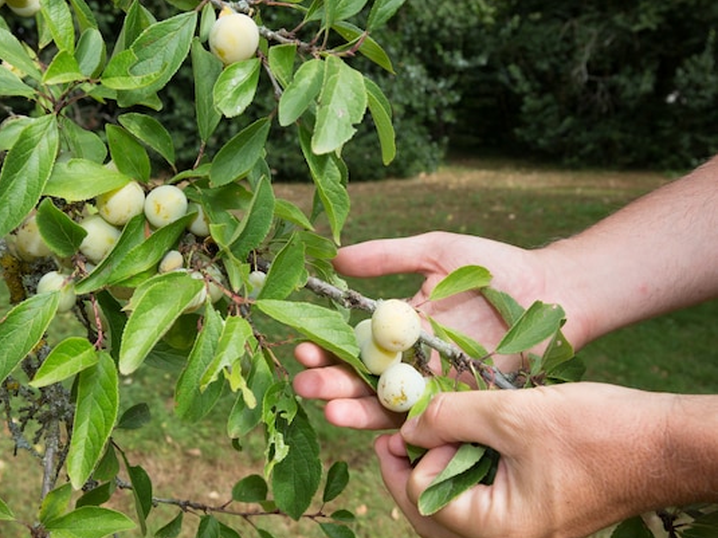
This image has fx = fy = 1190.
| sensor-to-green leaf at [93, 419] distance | 57.8 centimeters |
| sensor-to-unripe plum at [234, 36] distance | 61.8 centimeters |
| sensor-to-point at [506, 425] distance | 67.5 centimeters |
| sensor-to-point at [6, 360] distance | 57.9 centimeters |
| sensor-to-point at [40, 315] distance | 58.8 centimeters |
